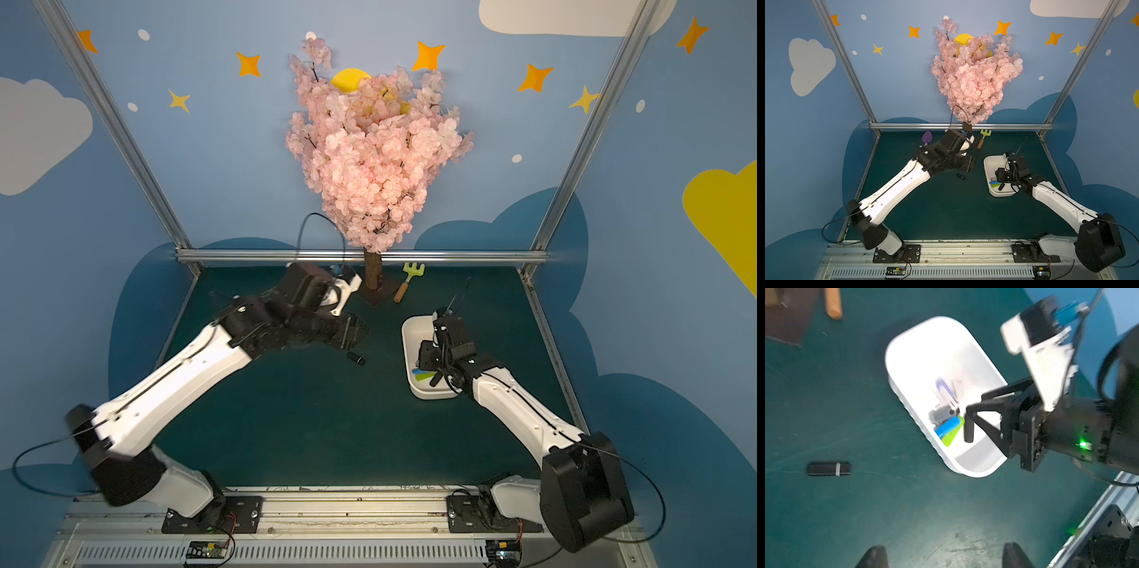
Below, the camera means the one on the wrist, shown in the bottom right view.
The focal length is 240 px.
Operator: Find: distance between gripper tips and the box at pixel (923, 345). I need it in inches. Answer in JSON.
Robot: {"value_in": 15.0}
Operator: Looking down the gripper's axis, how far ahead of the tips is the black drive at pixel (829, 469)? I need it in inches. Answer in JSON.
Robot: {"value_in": 8.0}
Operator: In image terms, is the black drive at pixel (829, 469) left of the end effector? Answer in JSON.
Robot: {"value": true}
